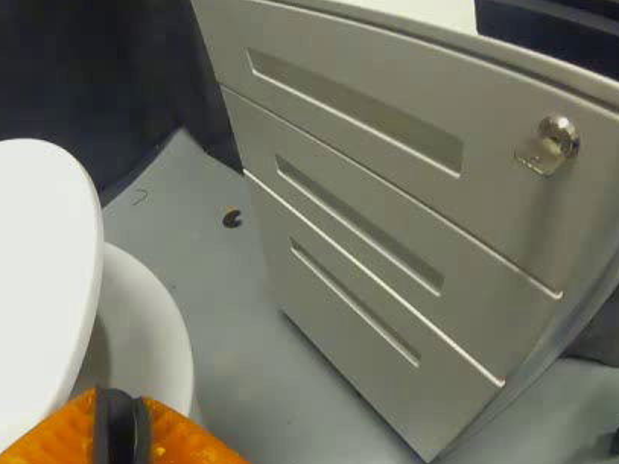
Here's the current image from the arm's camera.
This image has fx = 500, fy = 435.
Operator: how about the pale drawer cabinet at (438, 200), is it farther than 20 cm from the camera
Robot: yes
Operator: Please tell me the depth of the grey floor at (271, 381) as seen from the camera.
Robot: 64.4 cm
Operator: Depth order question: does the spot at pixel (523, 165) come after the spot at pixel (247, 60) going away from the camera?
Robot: no
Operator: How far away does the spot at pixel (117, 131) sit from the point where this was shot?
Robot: 106.3 cm
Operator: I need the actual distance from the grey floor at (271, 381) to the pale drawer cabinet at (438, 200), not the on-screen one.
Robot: 45.1 cm
